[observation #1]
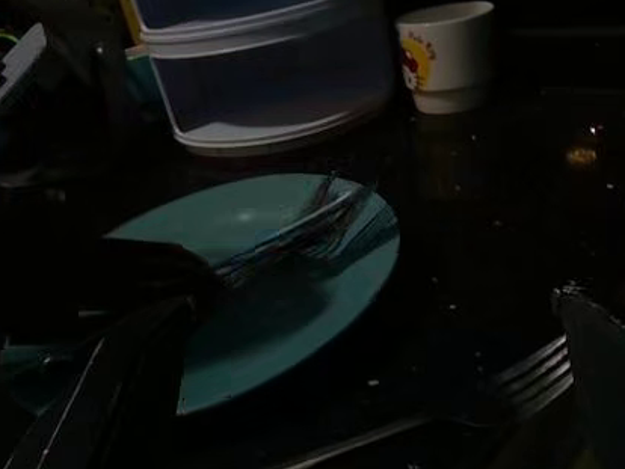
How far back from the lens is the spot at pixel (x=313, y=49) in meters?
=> Estimated at 0.522 m.
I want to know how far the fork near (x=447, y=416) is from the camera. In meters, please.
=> The depth is 0.236 m.
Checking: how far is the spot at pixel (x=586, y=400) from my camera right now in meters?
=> Close to 0.097 m.
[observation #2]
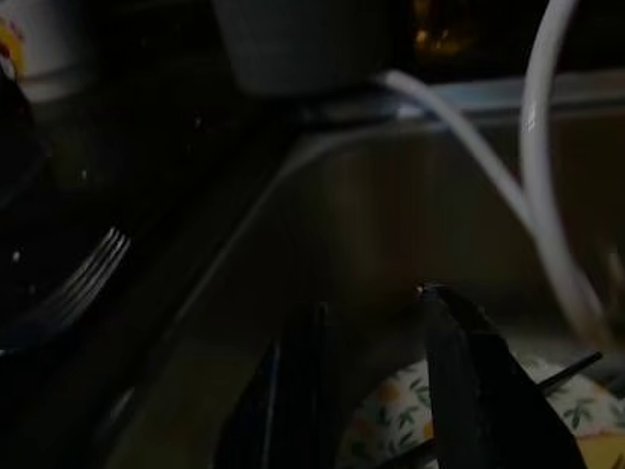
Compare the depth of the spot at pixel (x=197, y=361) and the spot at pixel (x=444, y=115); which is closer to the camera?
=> The nearer one is the spot at pixel (x=197, y=361).
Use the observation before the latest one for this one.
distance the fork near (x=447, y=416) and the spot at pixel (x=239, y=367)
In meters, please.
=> Just about 0.096 m.
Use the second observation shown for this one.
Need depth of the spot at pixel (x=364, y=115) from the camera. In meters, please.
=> Roughly 0.385 m.
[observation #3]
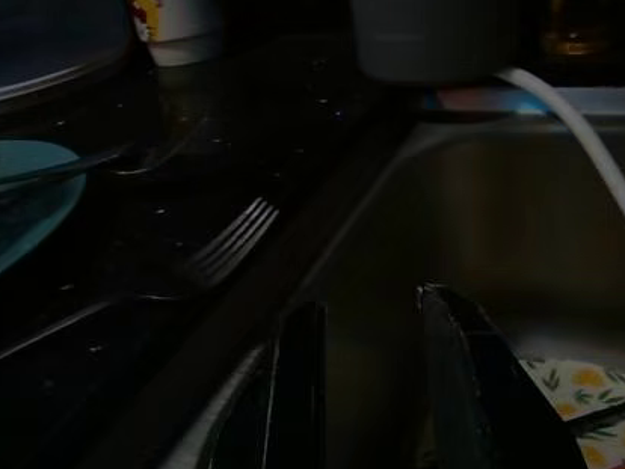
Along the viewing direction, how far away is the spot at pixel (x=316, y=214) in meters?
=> Estimated at 0.300 m.
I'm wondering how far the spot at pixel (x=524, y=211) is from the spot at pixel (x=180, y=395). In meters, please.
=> ~0.255 m
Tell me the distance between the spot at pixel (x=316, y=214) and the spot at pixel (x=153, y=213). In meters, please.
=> Roughly 0.078 m.
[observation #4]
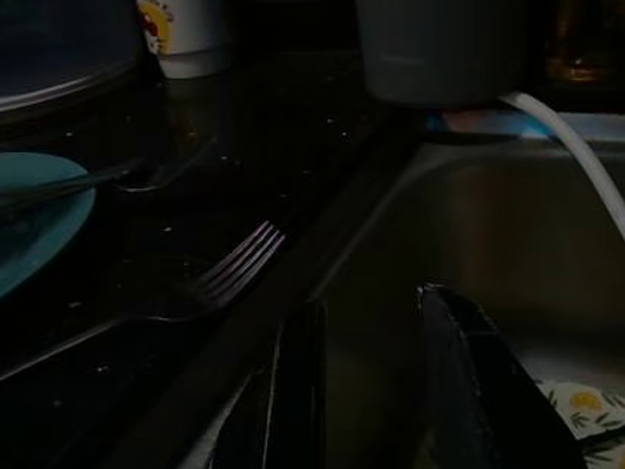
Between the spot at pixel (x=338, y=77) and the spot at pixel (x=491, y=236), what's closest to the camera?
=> Looks like the spot at pixel (x=491, y=236).
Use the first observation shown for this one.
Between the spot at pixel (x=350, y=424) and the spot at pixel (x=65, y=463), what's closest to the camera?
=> That would be the spot at pixel (x=65, y=463).
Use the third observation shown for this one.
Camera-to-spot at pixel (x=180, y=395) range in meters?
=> I'd estimate 0.212 m.
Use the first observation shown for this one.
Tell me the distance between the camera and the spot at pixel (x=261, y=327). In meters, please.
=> Maybe 0.301 m.
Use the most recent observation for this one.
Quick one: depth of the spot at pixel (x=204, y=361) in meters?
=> The spot at pixel (x=204, y=361) sits about 0.228 m away.
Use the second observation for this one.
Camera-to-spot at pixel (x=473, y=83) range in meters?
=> 0.373 m.
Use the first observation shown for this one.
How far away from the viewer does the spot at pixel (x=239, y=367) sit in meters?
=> Somewhere near 0.278 m.
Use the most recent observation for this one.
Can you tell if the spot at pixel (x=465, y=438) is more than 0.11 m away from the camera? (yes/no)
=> no
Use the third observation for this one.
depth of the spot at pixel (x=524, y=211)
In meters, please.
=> Around 0.379 m.
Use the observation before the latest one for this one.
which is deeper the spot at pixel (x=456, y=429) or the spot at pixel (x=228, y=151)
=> My answer is the spot at pixel (x=228, y=151).
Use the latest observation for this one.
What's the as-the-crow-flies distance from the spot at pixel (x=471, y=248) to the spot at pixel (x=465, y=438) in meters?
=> That's roughly 0.320 m.
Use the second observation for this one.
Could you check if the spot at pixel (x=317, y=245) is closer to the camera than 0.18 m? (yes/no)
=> no
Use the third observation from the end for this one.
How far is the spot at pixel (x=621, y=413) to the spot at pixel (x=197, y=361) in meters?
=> Looks like 0.262 m.
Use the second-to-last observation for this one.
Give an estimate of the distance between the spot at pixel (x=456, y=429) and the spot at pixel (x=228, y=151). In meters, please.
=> Roughly 0.281 m in a straight line.
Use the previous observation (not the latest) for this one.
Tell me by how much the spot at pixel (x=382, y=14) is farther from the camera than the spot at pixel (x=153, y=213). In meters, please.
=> My estimate is 0.074 m.
